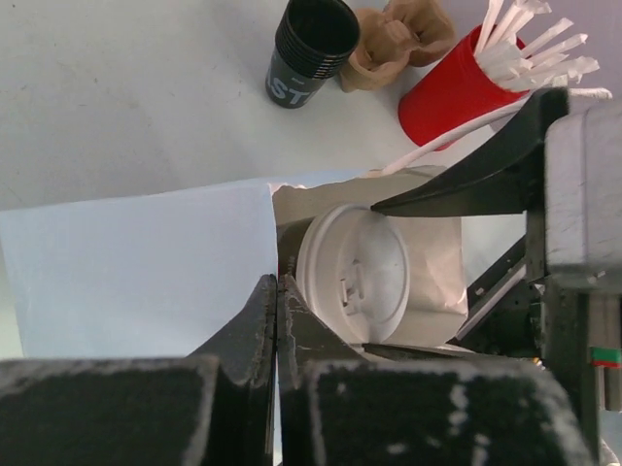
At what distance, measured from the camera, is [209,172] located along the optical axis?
0.50 meters

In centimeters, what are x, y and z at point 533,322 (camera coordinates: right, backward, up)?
(27.7, -54.0, -11.3)

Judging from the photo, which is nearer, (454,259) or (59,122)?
(454,259)

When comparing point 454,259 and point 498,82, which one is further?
point 498,82

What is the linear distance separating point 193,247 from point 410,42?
54.2 cm

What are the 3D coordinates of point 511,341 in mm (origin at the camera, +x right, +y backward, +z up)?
(261, -562, -142)

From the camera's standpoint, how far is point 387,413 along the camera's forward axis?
3.2 centimetres

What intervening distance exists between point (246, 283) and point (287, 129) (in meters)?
0.43

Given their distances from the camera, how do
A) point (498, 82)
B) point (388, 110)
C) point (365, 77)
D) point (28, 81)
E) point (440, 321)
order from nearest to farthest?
point (440, 321) → point (28, 81) → point (498, 82) → point (365, 77) → point (388, 110)

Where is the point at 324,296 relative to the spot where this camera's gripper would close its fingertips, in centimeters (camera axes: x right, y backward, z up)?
(1.9, -7.2, -1.5)

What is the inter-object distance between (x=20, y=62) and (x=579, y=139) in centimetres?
55.6

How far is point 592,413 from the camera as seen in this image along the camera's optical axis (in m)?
0.13

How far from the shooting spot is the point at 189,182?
1.610 ft

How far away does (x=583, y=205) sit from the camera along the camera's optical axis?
0.306ft

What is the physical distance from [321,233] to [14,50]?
0.46 m

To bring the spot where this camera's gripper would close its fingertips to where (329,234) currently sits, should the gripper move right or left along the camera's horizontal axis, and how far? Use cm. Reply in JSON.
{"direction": "right", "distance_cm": 2.2}

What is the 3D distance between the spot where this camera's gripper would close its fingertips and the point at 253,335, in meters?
0.06

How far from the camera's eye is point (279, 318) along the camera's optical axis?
4.09 inches

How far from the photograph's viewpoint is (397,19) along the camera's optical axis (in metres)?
0.62

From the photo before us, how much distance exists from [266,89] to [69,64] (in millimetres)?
243

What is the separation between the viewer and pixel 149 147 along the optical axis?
0.48m

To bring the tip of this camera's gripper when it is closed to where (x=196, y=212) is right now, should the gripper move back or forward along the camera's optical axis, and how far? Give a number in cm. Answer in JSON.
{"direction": "forward", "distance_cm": 3.1}

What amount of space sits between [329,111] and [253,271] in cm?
47.9

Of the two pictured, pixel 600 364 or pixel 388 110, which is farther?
pixel 388 110

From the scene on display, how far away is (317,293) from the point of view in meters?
0.22

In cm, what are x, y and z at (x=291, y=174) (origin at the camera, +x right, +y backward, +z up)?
(-2.7, -54.8, 7.7)

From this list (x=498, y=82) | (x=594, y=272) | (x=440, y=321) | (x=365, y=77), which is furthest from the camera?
(x=365, y=77)
